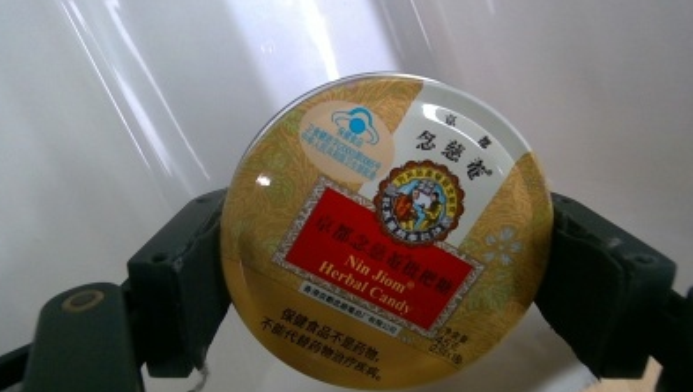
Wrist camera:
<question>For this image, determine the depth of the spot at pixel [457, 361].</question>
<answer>0.087 m.</answer>
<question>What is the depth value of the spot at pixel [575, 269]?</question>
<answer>0.078 m.</answer>
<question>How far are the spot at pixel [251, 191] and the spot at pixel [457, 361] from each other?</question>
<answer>0.059 m.</answer>
